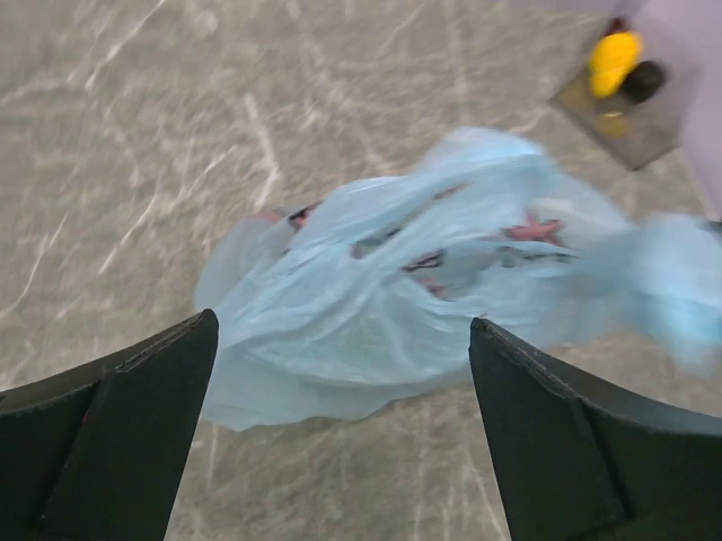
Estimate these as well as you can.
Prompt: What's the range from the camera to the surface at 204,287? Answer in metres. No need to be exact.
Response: ~0.36 metres

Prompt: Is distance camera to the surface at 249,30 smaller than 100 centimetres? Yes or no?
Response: yes

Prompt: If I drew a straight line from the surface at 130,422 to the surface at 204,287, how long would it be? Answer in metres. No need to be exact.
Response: ~0.28 metres

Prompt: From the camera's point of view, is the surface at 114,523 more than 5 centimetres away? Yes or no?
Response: yes

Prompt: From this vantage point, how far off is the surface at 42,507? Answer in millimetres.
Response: ~71 millimetres

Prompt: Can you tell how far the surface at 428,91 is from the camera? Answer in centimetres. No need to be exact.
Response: ~54 centimetres

